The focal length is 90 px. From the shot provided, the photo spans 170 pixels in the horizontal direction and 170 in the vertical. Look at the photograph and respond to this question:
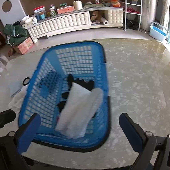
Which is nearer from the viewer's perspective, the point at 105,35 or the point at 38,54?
the point at 38,54

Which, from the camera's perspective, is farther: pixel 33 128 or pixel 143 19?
pixel 143 19

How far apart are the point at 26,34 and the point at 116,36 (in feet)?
4.86

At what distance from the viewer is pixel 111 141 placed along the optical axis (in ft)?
0.72

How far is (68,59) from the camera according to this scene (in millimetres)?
301

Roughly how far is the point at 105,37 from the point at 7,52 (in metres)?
2.31

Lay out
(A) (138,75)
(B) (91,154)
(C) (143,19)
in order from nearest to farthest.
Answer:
(B) (91,154) → (A) (138,75) → (C) (143,19)

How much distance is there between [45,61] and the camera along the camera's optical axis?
0.27m

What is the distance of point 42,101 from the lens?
0.813ft

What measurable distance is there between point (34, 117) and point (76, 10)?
1550 mm

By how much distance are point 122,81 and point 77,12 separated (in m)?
1.39

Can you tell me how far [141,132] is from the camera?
64mm

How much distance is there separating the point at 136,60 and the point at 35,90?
16.26 inches

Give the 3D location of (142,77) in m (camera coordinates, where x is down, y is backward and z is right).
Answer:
(-0.029, -0.317, 0.225)

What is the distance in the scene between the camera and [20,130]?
0.06 meters

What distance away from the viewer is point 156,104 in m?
0.25

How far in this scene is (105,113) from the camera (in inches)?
6.11

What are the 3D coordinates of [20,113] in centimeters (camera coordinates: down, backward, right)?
(6.4, -17.0, -14.8)

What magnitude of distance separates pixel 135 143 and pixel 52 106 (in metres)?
0.27

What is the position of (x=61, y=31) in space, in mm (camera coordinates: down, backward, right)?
(-931, -1391, -392)

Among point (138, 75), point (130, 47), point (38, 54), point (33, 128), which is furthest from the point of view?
point (38, 54)

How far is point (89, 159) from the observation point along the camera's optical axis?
0.20 meters
